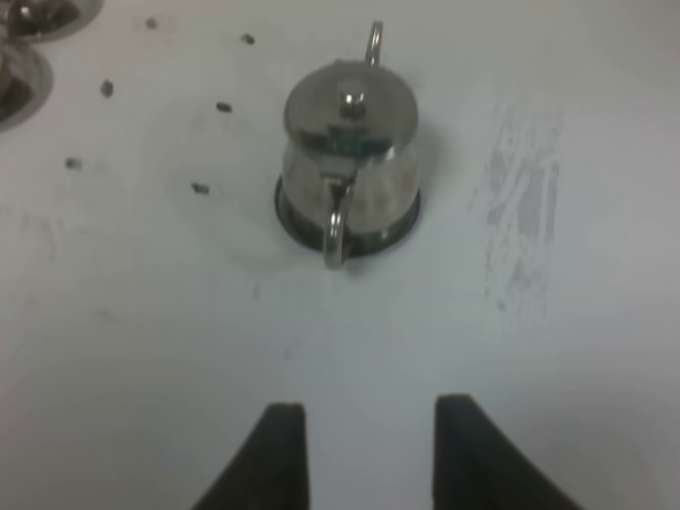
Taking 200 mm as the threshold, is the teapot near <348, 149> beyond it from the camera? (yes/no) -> Yes.
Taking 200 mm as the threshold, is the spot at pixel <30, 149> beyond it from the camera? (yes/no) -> Yes.
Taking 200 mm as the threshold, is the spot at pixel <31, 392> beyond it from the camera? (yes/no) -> Yes.
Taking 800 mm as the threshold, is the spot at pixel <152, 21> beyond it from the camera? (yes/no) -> No.
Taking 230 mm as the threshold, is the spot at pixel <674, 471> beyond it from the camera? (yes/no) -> Yes.
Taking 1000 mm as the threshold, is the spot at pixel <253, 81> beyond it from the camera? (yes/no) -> No.
